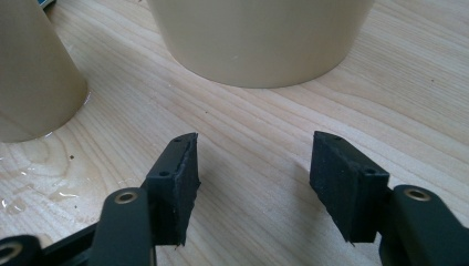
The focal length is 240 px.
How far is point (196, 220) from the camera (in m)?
0.101
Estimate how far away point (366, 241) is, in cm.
6.9
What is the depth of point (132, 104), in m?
0.133
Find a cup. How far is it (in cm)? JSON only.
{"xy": [252, 43], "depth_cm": 11.2}
